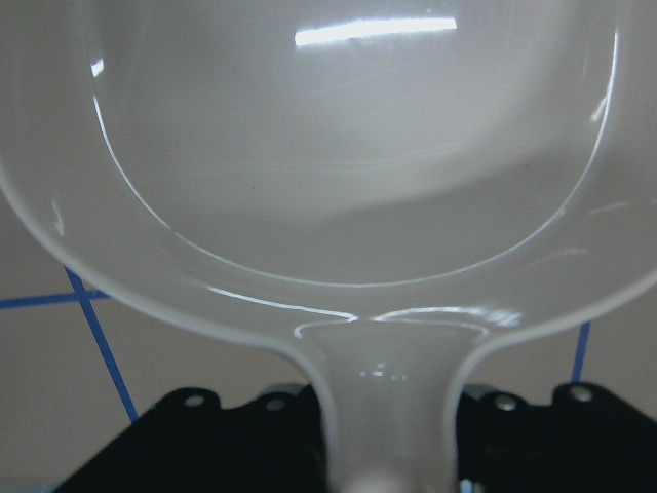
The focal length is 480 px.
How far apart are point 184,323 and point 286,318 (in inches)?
1.25

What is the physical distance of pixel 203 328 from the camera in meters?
0.134

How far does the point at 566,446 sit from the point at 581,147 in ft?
0.442

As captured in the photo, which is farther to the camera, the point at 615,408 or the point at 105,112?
the point at 105,112

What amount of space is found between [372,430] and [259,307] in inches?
2.64

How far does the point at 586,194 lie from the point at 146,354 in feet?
1.311

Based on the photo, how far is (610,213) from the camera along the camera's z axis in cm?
17.3

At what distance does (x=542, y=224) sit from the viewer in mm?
185

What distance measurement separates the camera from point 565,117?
0.189 meters

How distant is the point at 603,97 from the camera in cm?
18.6

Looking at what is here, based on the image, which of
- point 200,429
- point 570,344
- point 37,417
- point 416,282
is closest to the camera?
point 200,429

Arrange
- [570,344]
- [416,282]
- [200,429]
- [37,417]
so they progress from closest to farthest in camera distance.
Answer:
[200,429] → [416,282] → [570,344] → [37,417]

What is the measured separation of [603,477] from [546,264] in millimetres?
97

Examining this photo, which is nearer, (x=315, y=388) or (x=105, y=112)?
(x=315, y=388)

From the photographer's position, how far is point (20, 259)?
392 millimetres

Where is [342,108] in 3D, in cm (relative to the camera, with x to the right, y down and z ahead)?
(0.2, -5.3, 18.8)

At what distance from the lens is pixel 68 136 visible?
0.537 ft

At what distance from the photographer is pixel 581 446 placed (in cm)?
8.9

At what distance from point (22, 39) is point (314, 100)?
0.323 feet

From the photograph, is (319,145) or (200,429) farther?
(319,145)

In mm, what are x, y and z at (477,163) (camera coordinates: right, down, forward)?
(56, -32, 192)

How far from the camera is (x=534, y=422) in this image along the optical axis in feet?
0.312

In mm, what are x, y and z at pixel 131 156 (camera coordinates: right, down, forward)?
(-77, -33, 180)
